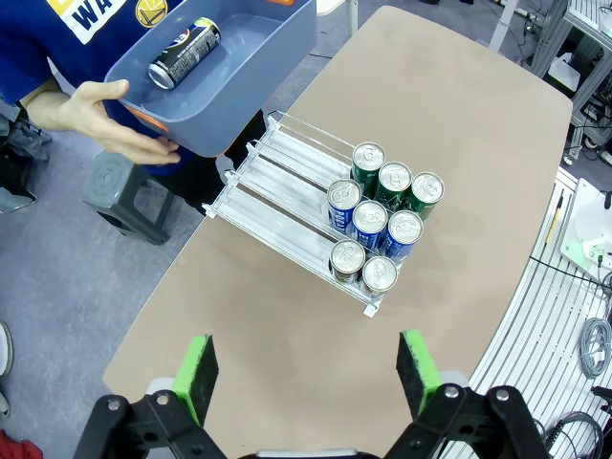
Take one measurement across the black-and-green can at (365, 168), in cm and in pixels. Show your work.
Actual span ≈ 4.2 cm
Endpoints: (352, 164), (378, 172)
Span in pixels = √((378 − 352)² + (172 − 164)²) = 27 px
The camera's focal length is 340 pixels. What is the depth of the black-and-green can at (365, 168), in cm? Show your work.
Depth = focal length × actual span ÷ span in pixels = 340 × 4.2 ÷ 27 = 52.9 cm
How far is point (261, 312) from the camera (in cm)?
61.4
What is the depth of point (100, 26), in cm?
38.9
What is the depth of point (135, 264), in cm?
161.7
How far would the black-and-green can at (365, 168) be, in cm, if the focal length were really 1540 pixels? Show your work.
Depth = focal length × actual span ÷ span in pixels = 1540 × 4.2 ÷ 27 = 239.6 cm
